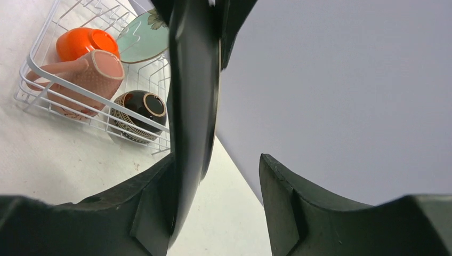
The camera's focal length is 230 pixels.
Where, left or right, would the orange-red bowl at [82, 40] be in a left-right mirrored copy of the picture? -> right
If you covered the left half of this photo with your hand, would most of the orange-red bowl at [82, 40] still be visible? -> no
